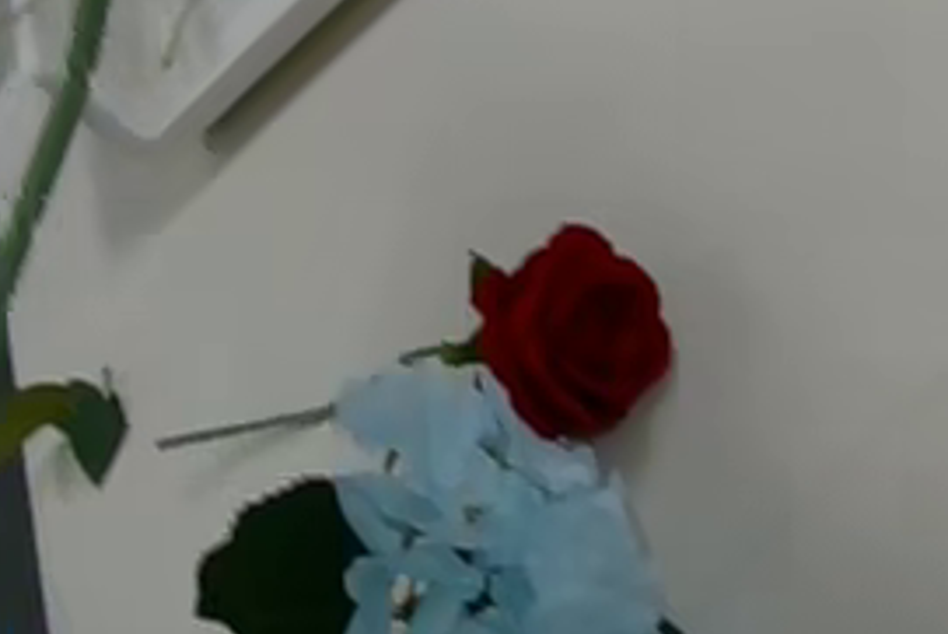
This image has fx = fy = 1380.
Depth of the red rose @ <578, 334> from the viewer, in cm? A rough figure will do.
53 cm
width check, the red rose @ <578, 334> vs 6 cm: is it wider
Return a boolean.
True
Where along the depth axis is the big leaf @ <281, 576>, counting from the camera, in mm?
425 mm
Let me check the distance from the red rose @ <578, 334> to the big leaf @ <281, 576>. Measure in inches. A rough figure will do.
6 in
